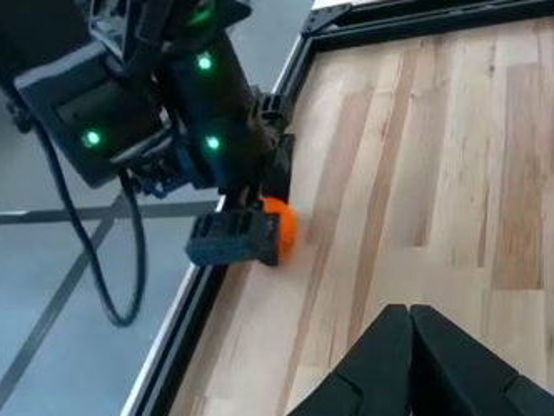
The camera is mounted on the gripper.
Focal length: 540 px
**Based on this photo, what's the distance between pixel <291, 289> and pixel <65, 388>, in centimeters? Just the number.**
139.3

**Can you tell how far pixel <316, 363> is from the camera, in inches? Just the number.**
15.8

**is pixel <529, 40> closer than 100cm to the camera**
Yes

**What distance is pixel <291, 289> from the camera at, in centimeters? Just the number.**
46.2

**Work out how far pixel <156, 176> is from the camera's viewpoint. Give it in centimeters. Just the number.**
41.7

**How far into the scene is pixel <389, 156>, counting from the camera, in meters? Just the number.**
0.526

